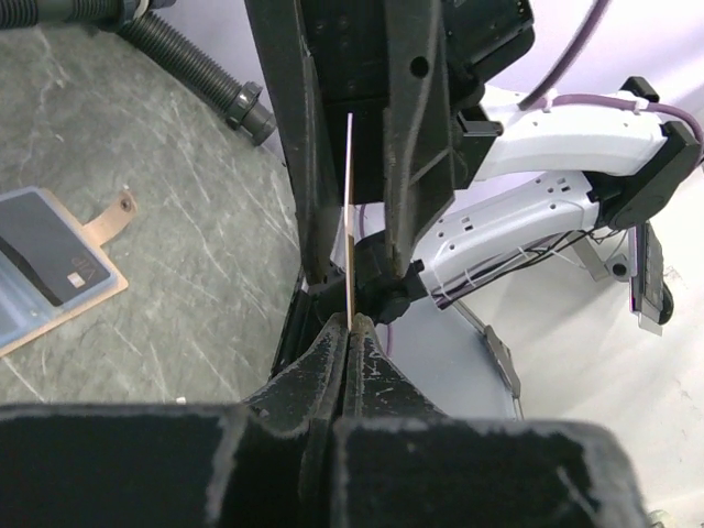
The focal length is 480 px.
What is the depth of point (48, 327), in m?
0.334
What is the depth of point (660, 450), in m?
1.559
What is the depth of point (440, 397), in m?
0.724
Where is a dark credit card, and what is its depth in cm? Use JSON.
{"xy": [37, 253], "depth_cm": 34.0}
